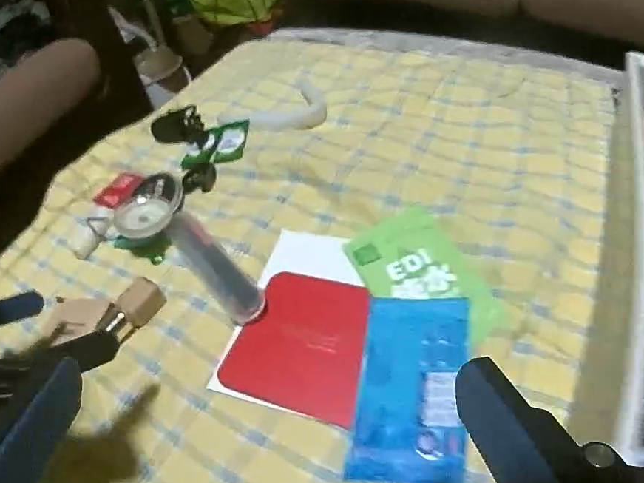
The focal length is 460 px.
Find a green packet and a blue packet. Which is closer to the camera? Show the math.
Green packet: at (224, 144), depth ~ 45.4 cm
Blue packet: at (409, 431), depth ~ 21.8 cm
Comparison: 21.8 < 45.4
Answer: blue packet
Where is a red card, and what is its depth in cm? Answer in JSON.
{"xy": [298, 358], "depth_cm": 27.9}
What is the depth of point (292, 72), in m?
0.551
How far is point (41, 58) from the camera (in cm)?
88.5
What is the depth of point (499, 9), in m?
0.845
